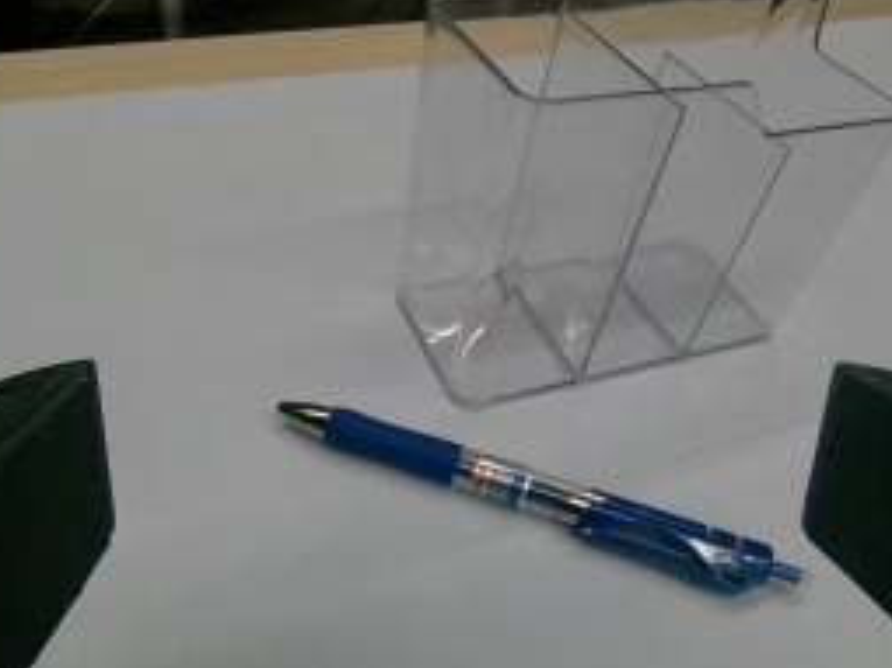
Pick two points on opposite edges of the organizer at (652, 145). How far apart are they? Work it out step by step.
Real span ~ 13.5 cm
Opposite edges: (410, 201), (864, 181)
Apparent span = sqrt((864 - 410)**2 + (201 - 181)**2) = 454 px
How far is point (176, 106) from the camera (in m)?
0.349
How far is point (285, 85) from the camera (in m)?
0.370
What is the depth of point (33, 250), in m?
0.272
